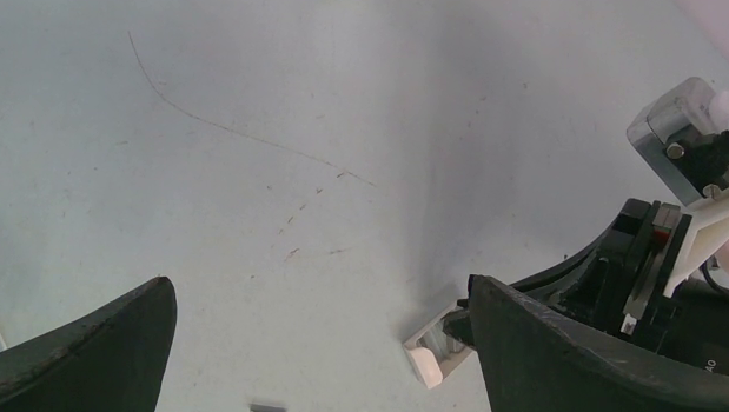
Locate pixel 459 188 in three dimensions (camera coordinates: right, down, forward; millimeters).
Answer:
(68, -12, 375)

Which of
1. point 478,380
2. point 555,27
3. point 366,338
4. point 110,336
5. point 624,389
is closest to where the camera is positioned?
point 624,389

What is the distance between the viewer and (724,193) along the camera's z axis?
194 millimetres

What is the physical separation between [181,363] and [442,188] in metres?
0.21

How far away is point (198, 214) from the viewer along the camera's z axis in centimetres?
25.7

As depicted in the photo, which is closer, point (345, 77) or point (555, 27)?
point (345, 77)

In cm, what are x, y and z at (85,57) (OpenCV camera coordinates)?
(-13.4, -7.2, 23.6)

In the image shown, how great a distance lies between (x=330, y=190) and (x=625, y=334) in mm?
171

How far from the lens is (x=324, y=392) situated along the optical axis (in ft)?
0.93

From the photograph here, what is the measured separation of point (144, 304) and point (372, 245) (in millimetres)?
209

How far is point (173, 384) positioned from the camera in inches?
9.26

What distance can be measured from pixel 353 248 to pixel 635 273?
15.3cm

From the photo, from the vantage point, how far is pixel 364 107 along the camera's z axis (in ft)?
1.10

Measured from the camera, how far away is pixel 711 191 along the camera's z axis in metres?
0.20

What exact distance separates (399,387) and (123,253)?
18.5 centimetres

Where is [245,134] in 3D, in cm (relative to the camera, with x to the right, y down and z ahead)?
(-6.7, -4.0, 28.0)

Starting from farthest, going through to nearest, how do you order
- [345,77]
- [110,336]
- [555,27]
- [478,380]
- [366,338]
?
1. [555,27]
2. [478,380]
3. [345,77]
4. [366,338]
5. [110,336]

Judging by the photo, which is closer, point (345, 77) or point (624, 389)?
point (624, 389)

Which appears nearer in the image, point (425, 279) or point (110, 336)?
point (110, 336)

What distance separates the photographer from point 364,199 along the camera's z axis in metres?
0.32

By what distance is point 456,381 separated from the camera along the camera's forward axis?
345 millimetres

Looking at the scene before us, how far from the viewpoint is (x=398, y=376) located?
1.039 feet

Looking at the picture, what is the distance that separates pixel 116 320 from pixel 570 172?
1.419ft
